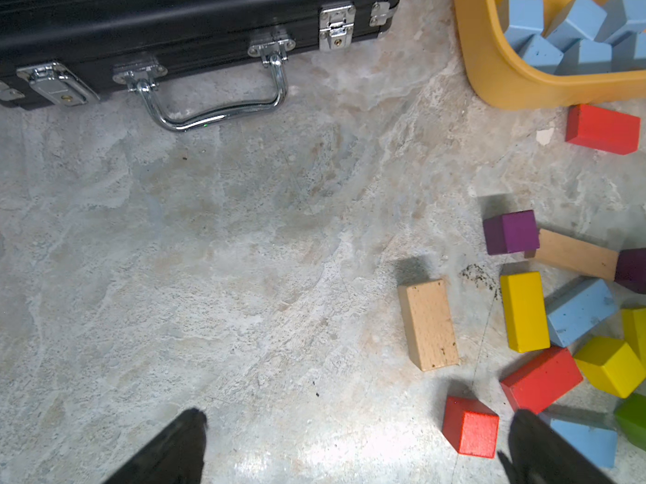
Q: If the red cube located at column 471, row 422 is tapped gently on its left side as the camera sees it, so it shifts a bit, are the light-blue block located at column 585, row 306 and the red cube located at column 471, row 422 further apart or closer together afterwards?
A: Closer together
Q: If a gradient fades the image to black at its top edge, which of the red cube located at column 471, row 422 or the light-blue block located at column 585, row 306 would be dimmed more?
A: The light-blue block
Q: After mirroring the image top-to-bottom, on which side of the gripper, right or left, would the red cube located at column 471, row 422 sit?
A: Right
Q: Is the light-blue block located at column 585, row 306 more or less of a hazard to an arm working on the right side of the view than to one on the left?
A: More
